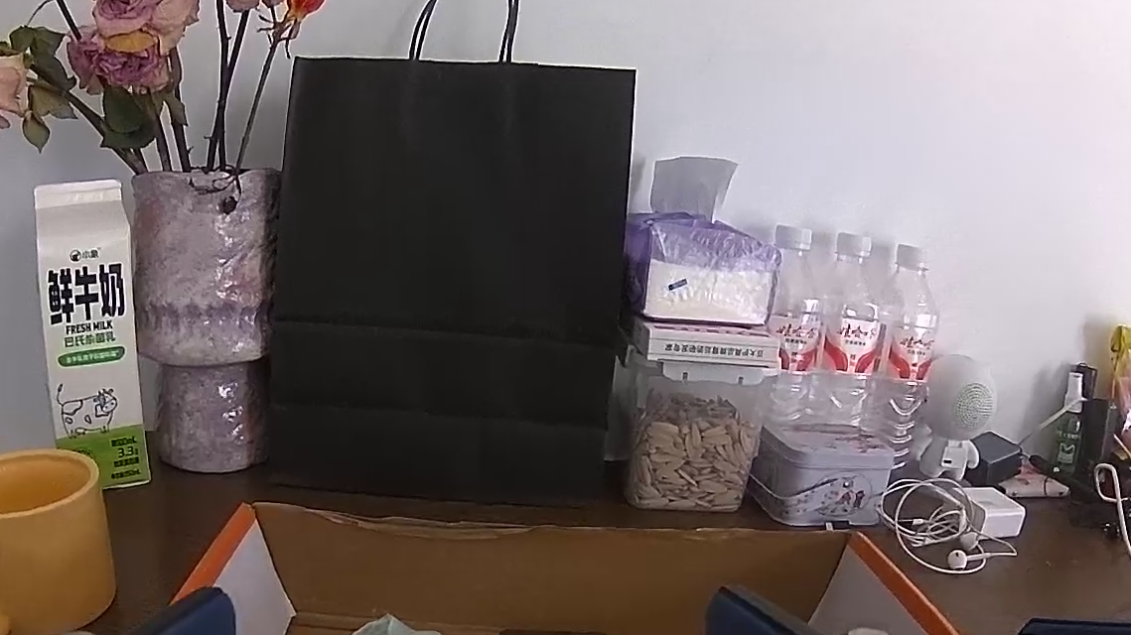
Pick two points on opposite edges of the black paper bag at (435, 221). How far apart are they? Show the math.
Real span ~ 24.7 cm
Endpoints: (280, 211), (623, 234)
Span in the image = sqrt((623 - 280)**2 + (234 - 211)**2) = 344 px
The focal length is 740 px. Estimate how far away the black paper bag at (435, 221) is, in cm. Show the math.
Depth = focal length * real span / span in the image = 740 * 24.7 / 344 = 53.1 cm
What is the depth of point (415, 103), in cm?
50.1
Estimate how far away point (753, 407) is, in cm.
53.5
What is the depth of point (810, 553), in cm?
36.8
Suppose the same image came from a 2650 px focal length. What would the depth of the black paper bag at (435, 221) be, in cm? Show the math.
Depth = focal length * real span / span in the image = 2650 * 24.7 / 344 = 190.3 cm
